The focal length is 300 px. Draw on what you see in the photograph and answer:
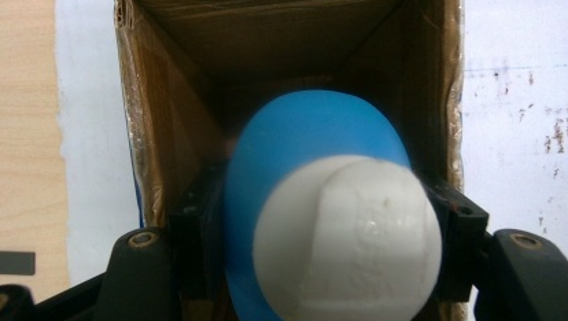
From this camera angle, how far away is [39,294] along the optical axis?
10.63 inches

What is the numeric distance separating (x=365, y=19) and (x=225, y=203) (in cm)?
9.5

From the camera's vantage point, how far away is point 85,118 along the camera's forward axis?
254 millimetres

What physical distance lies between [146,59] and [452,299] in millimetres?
111

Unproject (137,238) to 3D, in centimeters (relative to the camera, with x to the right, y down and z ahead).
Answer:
(-3.4, 1.8, 6.9)

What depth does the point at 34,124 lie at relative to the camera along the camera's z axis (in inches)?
10.24

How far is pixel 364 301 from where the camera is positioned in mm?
58

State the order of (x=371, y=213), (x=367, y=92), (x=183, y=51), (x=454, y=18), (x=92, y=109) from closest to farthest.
1. (x=371, y=213)
2. (x=454, y=18)
3. (x=183, y=51)
4. (x=367, y=92)
5. (x=92, y=109)

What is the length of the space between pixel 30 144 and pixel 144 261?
0.924 ft

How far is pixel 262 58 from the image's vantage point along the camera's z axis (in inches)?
6.73

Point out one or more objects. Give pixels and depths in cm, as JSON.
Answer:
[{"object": "blue bottle", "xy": [294, 141], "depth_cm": 7.5}, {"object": "brown cardboard box", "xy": [163, 121], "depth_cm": 10.4}, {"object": "white cap", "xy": [346, 238], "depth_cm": 5.7}]

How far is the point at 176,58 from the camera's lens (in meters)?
0.125

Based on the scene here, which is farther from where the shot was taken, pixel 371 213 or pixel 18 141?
pixel 18 141

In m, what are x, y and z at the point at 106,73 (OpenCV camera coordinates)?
(-0.151, -0.074, 0.252)

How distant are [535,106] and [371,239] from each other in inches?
11.65

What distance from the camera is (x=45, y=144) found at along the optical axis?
0.856 ft

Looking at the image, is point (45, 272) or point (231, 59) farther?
point (45, 272)

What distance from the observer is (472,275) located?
74 millimetres
